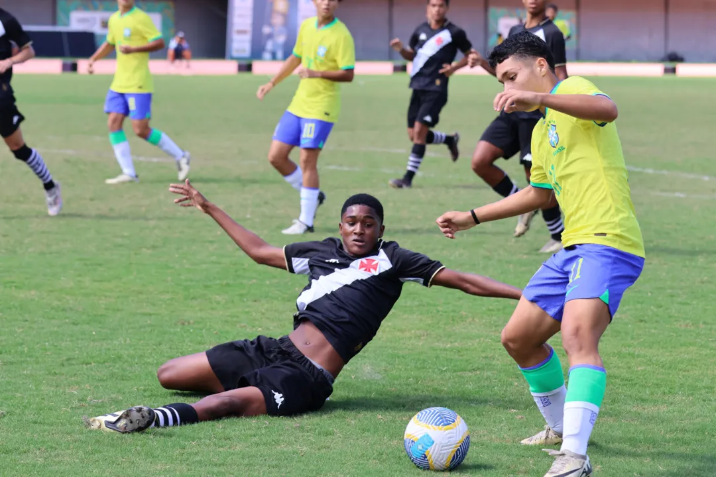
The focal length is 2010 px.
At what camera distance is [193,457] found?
340 inches

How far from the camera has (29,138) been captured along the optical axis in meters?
36.2

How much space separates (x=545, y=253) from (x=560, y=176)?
10297 millimetres

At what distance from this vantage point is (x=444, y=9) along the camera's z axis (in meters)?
26.3

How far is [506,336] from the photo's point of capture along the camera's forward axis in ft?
29.1

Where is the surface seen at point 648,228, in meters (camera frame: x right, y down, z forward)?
(3.05, -0.10, 21.16)

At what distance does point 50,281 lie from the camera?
16.0 meters

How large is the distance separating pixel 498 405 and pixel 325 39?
10360mm

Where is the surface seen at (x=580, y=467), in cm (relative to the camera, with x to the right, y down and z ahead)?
(84, 87, 761)

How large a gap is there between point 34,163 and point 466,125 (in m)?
21.8

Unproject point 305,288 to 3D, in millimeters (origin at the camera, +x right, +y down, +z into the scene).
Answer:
(-280, 269, 10828)

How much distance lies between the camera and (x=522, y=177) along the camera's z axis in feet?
93.7

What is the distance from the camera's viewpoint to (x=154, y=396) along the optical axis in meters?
10.5

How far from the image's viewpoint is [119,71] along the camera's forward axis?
26.2 m

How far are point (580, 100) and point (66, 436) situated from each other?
293cm

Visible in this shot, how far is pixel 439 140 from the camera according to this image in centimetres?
2834

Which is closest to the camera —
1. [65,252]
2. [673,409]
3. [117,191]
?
[673,409]

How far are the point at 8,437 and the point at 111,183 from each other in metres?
17.8

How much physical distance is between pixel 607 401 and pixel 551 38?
7.88 meters

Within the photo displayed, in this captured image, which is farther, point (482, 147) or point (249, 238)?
point (482, 147)

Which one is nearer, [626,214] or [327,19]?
[626,214]

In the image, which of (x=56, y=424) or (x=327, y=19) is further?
(x=327, y=19)

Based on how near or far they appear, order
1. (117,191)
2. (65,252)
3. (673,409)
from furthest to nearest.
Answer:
1. (117,191)
2. (65,252)
3. (673,409)
